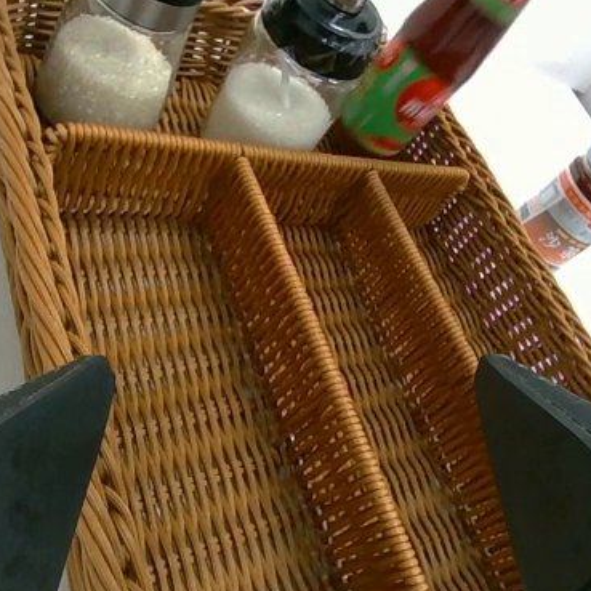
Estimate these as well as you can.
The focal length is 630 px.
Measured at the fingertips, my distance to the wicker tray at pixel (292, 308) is 11.6 cm.
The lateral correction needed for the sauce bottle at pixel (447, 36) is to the right.
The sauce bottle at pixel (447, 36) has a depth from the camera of 33.8 cm.
